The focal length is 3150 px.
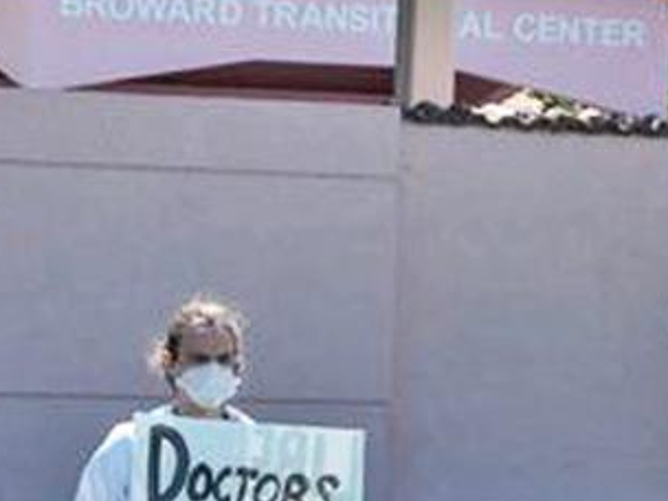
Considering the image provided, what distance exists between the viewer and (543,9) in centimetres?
3736

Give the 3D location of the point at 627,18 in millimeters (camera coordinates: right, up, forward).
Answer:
(3486, 2757, 37375)

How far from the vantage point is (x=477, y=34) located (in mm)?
37256

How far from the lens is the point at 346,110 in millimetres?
15149

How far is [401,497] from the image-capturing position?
604 inches

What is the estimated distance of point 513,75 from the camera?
36.6 m

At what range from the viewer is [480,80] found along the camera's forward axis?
33.3 m

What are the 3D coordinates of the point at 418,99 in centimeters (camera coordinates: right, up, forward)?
(45, 80, 1683)

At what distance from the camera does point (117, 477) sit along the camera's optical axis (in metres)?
8.01

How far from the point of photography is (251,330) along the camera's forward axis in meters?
15.0

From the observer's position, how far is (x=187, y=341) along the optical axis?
7991 millimetres
